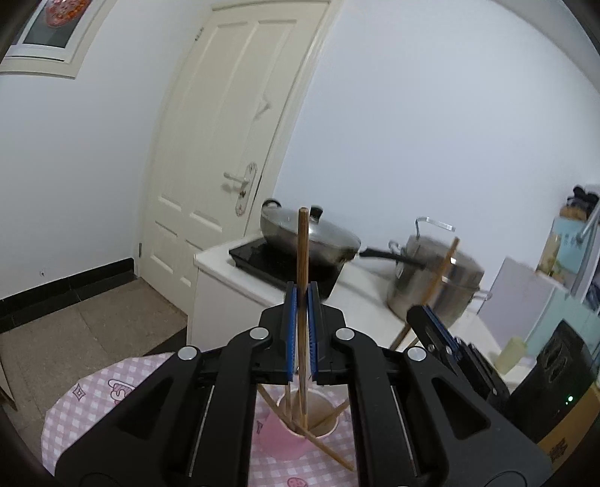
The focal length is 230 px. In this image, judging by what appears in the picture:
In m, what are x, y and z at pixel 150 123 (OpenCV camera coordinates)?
(-0.972, -0.694, 1.139)

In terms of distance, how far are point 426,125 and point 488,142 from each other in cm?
30.2

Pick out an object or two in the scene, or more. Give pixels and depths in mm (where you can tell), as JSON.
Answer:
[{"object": "upright brown chopstick", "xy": [303, 243]}, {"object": "black appliance", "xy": [558, 374]}, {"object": "pink cup", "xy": [279, 441]}, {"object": "pink checked cloth", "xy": [93, 393]}, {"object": "cream door", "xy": [225, 168], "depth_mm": 1049}]

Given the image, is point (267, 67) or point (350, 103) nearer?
point (350, 103)

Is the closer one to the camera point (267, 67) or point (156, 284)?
point (267, 67)

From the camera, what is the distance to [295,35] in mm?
840

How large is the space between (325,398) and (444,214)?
0.819 meters

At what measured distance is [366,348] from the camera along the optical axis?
7.2 centimetres

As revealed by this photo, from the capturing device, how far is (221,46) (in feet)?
3.160

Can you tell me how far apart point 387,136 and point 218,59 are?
3.312ft

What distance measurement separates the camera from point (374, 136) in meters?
0.835

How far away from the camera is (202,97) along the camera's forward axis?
104.0cm

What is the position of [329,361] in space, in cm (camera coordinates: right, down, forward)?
(1.0, 4.6, 7.1)

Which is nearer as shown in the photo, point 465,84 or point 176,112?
point 465,84

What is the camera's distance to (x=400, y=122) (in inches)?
31.24

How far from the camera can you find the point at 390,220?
86.7 centimetres

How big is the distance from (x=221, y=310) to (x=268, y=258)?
19.1 cm

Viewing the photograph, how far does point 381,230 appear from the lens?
0.883 metres
